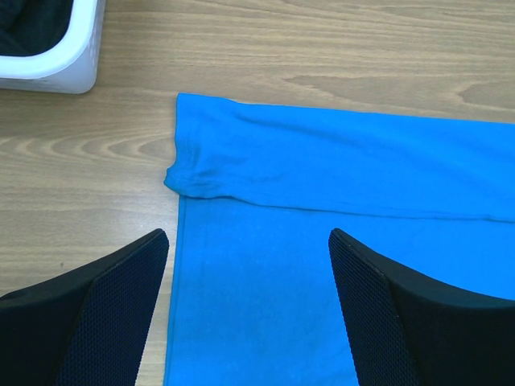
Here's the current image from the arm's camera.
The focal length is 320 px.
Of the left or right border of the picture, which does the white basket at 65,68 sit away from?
Right.
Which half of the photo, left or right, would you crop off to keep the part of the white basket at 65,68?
Right.
